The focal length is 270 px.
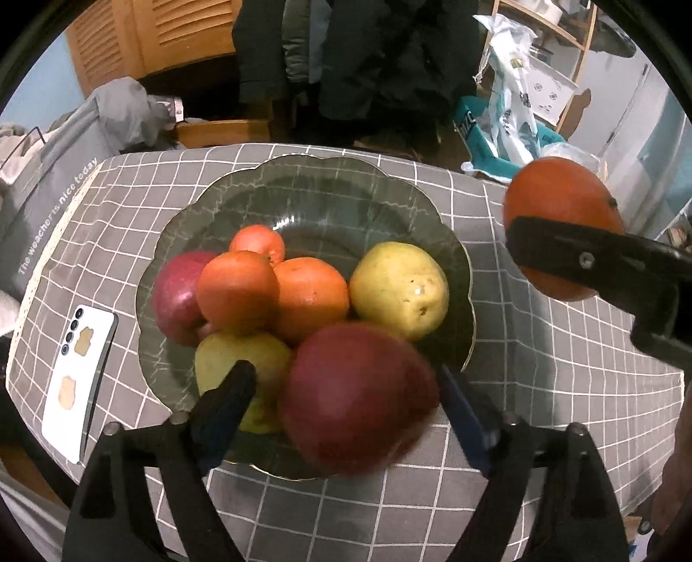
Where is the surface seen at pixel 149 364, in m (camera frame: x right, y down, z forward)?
(-0.130, 0.048, 0.137)

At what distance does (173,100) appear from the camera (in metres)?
0.527

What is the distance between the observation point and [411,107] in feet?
1.514

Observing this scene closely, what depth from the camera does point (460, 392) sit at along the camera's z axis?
0.084m

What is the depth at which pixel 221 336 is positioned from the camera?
0.135 m

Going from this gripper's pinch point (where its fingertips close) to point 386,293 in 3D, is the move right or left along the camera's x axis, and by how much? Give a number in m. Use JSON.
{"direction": "right", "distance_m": 0.023}

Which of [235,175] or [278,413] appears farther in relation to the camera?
[235,175]

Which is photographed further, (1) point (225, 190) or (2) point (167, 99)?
(2) point (167, 99)

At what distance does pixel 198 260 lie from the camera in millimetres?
153

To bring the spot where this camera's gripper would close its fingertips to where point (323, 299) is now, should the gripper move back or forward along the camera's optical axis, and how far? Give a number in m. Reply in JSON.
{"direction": "forward", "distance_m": 0.027}

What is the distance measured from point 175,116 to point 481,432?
939 mm

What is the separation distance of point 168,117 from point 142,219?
0.548m

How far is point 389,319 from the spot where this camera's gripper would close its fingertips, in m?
0.036

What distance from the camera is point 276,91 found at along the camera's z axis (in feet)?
1.325

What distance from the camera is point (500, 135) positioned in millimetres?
393

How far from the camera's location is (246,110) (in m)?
0.589

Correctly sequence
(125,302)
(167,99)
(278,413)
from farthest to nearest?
(167,99) → (125,302) → (278,413)

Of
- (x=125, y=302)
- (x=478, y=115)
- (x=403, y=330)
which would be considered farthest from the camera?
(x=478, y=115)

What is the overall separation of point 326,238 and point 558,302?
25.2cm

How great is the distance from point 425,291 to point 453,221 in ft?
0.445

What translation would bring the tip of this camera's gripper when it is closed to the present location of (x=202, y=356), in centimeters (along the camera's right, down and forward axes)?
(-8.0, 0.2, 0.1)

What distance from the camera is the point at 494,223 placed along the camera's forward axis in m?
0.229

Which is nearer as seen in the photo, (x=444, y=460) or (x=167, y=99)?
(x=444, y=460)

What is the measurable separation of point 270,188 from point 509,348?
0.824 feet

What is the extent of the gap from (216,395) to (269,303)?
64mm

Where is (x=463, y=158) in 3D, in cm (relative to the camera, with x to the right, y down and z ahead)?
(22.9, -25.6, 42.5)

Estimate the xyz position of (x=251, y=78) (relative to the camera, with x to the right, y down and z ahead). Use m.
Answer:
(-0.184, -0.424, 0.376)
